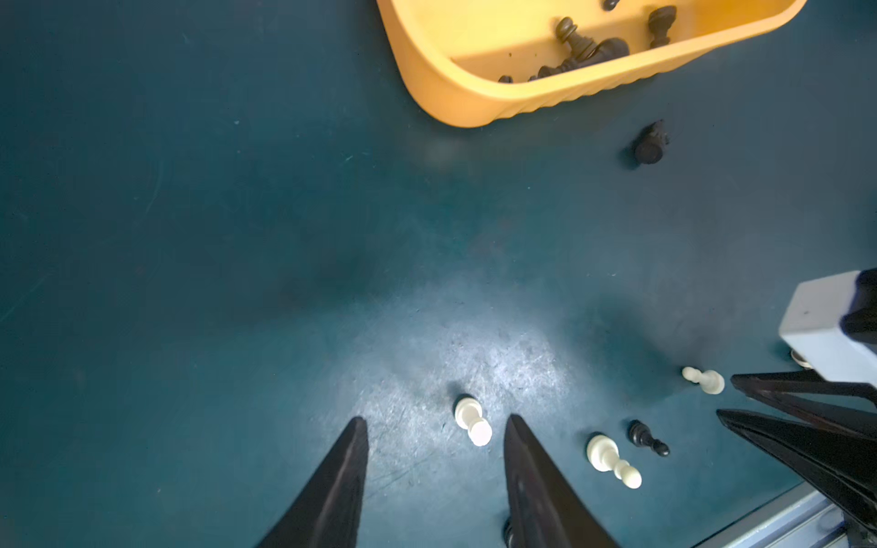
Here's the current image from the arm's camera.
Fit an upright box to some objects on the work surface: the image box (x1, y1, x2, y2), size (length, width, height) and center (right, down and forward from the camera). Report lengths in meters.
1. white chess piece: [586, 435, 642, 489]; [0.019, 0.016, 0.028]; [0.111, 0.112, 0.201] m

